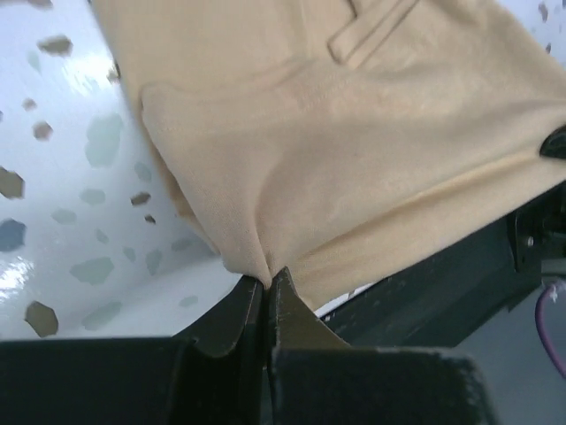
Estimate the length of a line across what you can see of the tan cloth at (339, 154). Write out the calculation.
Actual size ≈ 21.7 cm
Endpoints: (160, 154), (537, 154)
Size in pixels = 537 − 160 = 377 px
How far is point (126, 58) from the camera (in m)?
0.17
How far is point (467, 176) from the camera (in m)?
0.19
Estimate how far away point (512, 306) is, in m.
0.39
